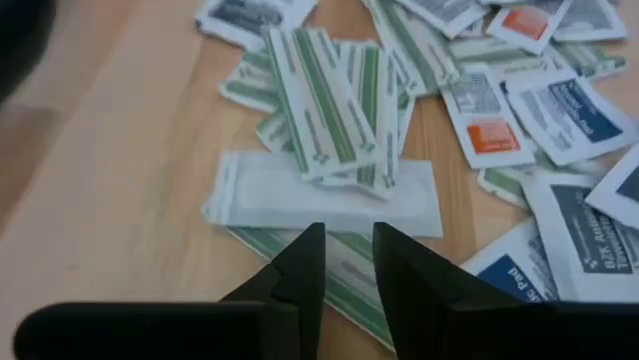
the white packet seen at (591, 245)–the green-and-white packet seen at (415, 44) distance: 4.8 in
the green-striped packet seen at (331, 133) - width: 1.3 in
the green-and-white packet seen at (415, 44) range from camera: 6.7 in
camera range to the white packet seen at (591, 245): 4.8 in
